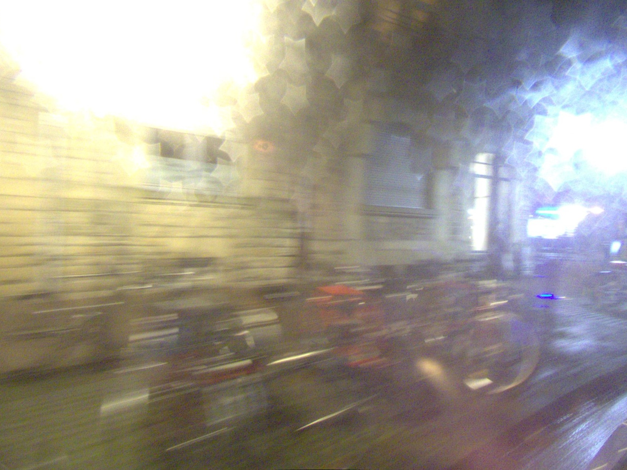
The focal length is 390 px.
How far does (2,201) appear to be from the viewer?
5.32m

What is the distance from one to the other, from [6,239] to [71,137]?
5.25 feet

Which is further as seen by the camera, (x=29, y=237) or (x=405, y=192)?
(x=405, y=192)

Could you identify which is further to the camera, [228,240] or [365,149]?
[365,149]

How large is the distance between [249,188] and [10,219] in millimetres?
3599

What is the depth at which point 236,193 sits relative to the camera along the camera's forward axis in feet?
24.6

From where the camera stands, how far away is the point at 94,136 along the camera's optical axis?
587 cm

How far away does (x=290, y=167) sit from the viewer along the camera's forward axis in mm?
7901

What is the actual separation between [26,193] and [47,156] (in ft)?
1.96

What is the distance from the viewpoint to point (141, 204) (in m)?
6.27

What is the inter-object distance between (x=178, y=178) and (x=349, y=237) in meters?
3.79

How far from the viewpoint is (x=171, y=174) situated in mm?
6826

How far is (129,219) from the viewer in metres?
6.18

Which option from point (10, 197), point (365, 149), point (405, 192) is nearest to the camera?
point (10, 197)

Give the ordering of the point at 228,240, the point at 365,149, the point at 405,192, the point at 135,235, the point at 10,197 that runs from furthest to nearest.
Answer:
the point at 405,192, the point at 365,149, the point at 228,240, the point at 135,235, the point at 10,197

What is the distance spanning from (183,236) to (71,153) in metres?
1.98

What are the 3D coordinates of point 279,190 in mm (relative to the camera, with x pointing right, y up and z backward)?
(-665, 856, -7806)

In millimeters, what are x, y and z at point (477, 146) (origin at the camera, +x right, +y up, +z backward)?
(4441, 2314, -10398)

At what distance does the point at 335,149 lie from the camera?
8519mm

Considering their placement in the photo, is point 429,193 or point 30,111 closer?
point 30,111

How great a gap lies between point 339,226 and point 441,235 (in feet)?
10.1

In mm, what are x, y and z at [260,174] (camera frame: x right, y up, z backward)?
(-1017, 1136, -7532)

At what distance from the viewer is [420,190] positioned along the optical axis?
988cm
